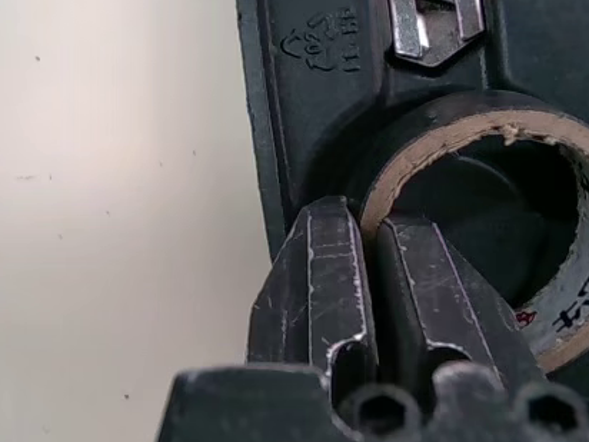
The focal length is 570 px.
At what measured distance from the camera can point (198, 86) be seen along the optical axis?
13.0 cm

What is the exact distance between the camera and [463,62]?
10.1 centimetres

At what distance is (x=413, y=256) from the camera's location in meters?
0.075

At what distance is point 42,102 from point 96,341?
5.8 cm

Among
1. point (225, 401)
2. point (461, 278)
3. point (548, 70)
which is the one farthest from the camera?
point (548, 70)

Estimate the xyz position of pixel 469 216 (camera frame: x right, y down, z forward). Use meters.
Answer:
(0.033, -0.001, 0.105)

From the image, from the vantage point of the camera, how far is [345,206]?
9.4cm

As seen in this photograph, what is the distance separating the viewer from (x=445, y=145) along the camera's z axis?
0.088 metres

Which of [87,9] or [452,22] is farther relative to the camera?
[87,9]

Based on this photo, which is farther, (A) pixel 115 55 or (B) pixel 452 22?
(A) pixel 115 55

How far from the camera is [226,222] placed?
0.126m

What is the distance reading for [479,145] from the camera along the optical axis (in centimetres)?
10.3

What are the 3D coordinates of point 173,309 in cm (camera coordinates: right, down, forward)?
(-2.6, 1.9, 12.6)

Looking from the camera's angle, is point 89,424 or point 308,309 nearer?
point 308,309

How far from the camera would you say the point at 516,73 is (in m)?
0.094

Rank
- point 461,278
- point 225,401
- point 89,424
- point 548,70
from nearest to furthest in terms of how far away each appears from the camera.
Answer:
point 225,401 < point 461,278 < point 548,70 < point 89,424

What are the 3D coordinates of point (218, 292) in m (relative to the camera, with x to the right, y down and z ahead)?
(-0.016, 0.015, 0.125)

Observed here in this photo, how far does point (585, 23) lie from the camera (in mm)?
91

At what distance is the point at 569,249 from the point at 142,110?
3.77 inches

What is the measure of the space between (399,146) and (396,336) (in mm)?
35

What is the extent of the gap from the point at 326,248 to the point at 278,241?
2.3 cm

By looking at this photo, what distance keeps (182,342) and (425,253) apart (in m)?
0.069

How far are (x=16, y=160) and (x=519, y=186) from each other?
11.2 centimetres
